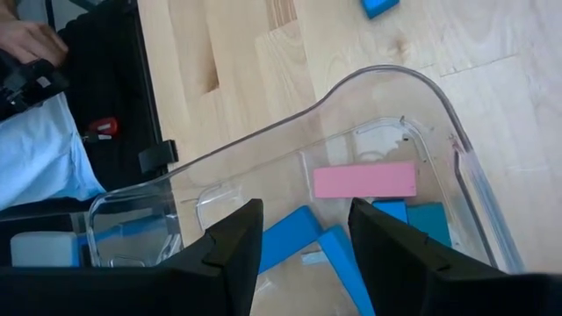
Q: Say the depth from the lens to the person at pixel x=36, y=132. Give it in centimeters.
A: 57.3 centimeters
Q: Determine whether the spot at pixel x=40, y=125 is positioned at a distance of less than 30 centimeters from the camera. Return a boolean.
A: false
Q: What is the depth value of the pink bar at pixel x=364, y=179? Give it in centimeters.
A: 21.3 centimeters
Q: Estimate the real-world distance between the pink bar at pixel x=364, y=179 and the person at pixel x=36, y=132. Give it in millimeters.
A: 672 millimeters
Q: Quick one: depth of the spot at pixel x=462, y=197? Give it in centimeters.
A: 20.1 centimeters
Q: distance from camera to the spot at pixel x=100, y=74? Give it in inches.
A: 23.0 inches
